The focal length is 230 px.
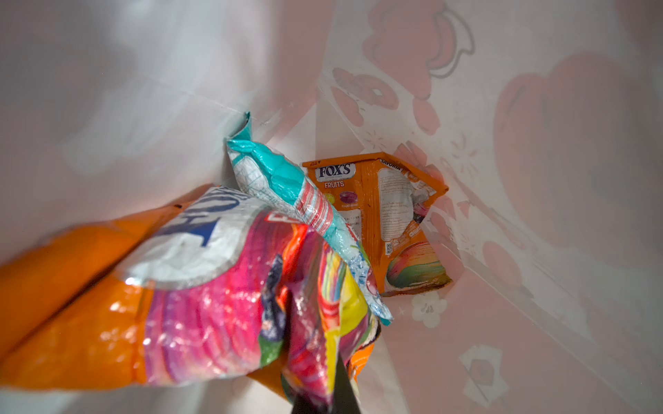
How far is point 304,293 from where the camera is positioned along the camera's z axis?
76 millimetres

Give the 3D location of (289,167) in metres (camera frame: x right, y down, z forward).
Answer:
(-0.021, -0.033, 0.142)

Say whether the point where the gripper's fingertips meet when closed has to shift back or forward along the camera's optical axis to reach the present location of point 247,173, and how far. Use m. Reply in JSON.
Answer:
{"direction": "forward", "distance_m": 0.037}

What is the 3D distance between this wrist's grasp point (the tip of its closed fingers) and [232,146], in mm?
115

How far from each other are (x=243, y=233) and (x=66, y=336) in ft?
0.16

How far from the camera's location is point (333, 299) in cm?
8.2

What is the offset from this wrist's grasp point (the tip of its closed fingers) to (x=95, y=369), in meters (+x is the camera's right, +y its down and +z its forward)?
(-0.057, -0.017, -0.035)

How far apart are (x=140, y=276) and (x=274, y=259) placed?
0.04m

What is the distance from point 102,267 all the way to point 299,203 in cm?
9.7

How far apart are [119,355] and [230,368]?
30 mm

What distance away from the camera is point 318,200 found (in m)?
0.15

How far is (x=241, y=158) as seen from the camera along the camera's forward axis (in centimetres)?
13.3

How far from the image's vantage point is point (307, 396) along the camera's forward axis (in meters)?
0.07

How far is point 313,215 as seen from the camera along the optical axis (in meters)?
0.15

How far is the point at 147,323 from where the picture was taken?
0.06 meters

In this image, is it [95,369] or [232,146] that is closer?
[95,369]

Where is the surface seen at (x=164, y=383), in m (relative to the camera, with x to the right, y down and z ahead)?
(-0.047, 0.043, 0.069)

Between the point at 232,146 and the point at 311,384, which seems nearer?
the point at 311,384

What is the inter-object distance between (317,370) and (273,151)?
0.371 ft

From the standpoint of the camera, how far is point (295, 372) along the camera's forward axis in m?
0.07

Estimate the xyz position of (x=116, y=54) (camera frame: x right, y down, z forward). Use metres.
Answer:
(-0.049, -0.038, 0.055)

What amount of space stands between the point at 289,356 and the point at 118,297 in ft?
0.17

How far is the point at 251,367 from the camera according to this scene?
0.08 metres

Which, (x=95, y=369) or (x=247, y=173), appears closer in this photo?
(x=95, y=369)
